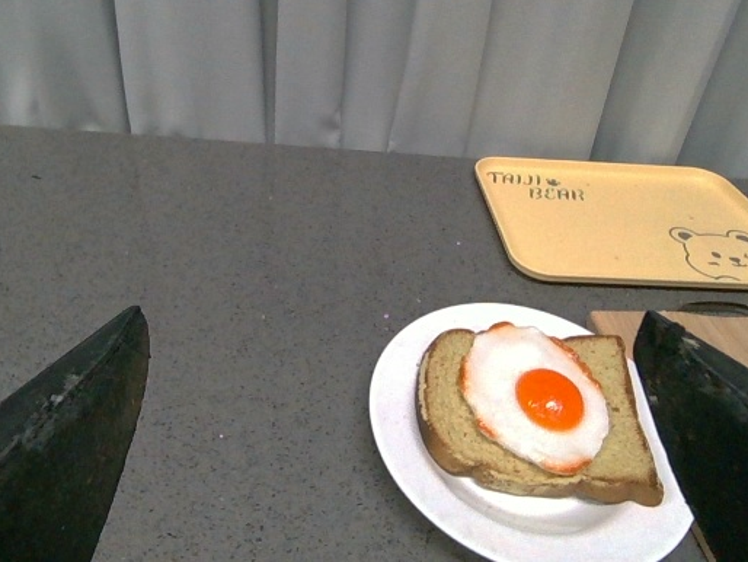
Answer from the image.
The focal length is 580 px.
gap fingertips the plate at (416, 460) = 280mm
